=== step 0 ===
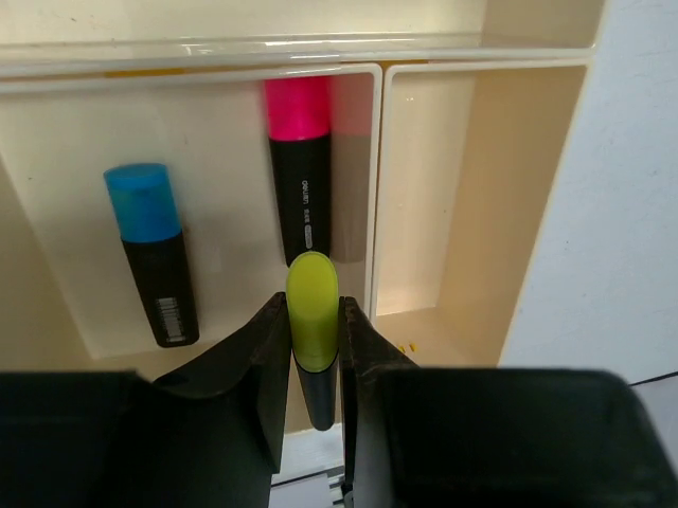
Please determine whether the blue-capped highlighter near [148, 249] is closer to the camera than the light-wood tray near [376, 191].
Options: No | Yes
No
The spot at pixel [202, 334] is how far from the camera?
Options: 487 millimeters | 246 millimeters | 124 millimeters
246 millimeters
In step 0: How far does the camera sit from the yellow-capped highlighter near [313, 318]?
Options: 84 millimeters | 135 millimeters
135 millimeters
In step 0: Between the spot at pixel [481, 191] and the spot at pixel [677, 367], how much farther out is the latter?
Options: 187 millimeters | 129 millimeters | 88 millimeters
187 millimeters
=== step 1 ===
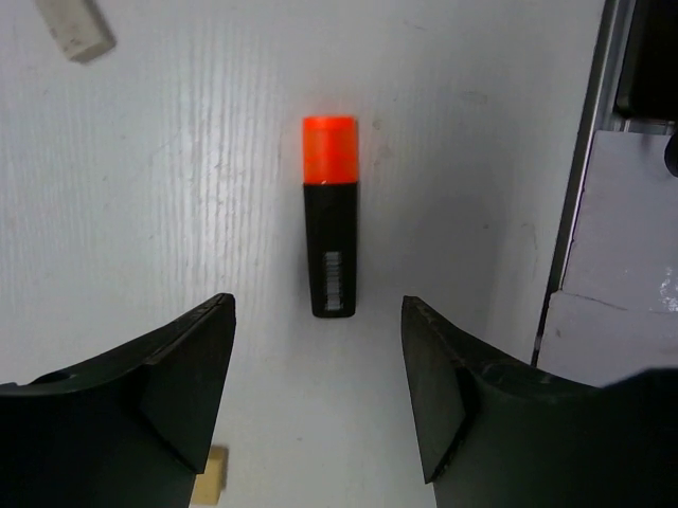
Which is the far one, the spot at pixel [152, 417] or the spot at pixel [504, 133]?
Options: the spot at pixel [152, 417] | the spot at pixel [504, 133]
the spot at pixel [504, 133]
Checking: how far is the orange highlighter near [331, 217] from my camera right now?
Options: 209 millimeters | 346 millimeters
209 millimeters
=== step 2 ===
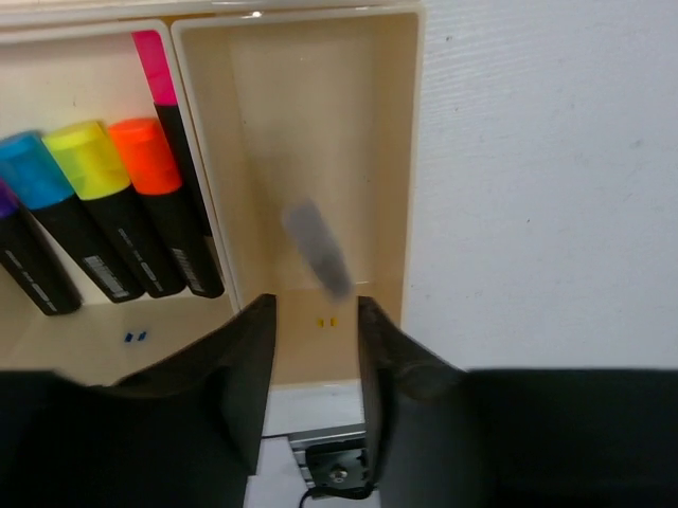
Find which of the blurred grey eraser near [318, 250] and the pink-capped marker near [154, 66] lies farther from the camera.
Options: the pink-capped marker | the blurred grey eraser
the blurred grey eraser
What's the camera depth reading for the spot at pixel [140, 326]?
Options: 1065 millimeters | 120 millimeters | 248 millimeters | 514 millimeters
248 millimeters
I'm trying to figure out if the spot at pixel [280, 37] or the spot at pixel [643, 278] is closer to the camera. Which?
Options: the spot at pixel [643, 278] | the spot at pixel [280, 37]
the spot at pixel [280, 37]
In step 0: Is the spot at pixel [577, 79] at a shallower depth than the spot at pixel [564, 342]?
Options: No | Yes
Yes
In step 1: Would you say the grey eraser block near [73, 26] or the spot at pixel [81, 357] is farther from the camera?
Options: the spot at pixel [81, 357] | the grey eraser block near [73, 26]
the spot at pixel [81, 357]
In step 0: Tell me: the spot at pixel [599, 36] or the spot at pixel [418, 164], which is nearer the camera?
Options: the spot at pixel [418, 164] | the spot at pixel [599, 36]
the spot at pixel [599, 36]
